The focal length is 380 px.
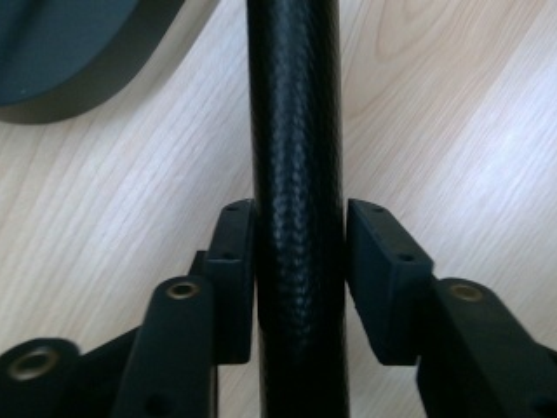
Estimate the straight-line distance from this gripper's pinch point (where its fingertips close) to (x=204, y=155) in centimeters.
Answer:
8.1

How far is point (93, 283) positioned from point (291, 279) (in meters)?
0.131

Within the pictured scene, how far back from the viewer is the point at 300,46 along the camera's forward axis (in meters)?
0.090

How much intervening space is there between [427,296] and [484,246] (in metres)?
0.110

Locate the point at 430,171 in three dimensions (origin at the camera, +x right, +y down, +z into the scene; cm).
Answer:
(6.7, -1.6, 16.8)

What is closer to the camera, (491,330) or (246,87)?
(491,330)

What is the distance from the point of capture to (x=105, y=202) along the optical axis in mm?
180

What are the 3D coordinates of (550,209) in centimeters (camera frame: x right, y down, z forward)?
(11.6, 0.0, 16.4)

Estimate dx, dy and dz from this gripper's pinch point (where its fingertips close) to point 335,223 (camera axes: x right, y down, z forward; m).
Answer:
(0.008, -0.003, -0.018)

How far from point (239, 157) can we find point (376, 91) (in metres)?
0.069

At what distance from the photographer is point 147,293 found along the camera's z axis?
178mm

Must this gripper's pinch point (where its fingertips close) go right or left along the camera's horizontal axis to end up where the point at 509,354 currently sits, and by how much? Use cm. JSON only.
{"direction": "right", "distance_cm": 2.8}

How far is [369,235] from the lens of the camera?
87 mm

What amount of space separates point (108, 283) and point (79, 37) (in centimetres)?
12.1

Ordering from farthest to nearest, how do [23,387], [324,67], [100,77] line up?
[100,77]
[324,67]
[23,387]

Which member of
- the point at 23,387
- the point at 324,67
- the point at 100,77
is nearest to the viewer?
the point at 23,387

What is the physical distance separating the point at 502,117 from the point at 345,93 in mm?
68

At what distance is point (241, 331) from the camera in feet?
0.254

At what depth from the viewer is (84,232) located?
0.180 metres

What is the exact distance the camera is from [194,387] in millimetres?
49

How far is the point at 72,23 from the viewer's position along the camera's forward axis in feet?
0.588

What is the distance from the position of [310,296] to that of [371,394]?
10.6 centimetres

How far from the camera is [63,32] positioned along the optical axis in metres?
0.180

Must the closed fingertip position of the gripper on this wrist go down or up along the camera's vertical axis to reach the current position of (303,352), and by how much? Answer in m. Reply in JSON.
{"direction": "down", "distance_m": 0.028}

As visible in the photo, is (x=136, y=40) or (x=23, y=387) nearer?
(x=23, y=387)

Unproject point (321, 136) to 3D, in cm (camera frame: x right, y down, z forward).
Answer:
(1.0, -1.8, 9.2)

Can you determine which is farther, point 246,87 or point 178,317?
point 246,87
